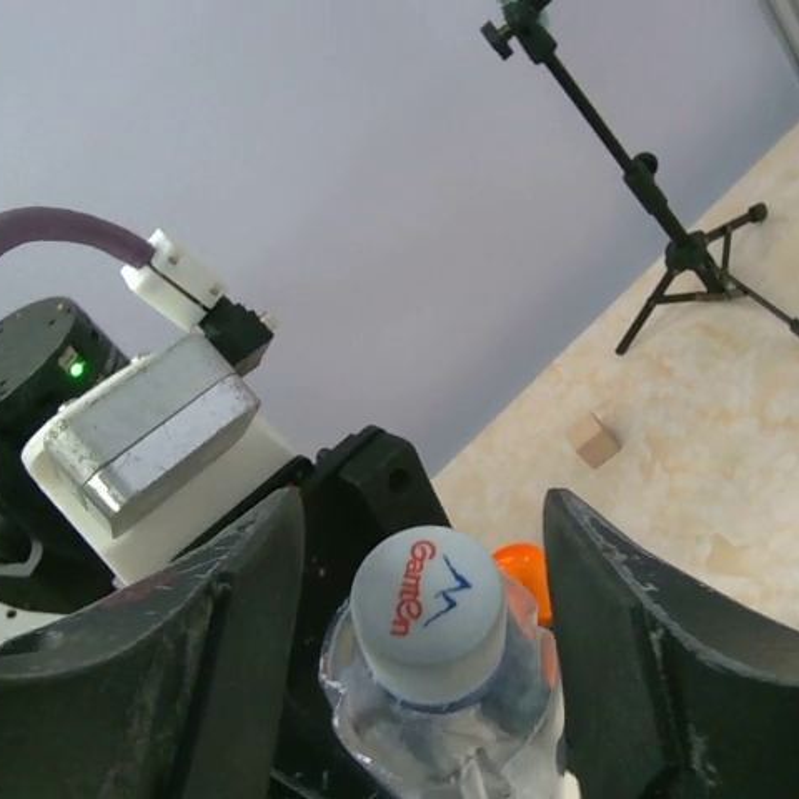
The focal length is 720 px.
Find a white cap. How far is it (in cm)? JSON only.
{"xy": [425, 595], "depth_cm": 14.2}
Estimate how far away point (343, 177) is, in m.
0.688
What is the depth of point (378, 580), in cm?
14.7
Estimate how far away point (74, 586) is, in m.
0.277
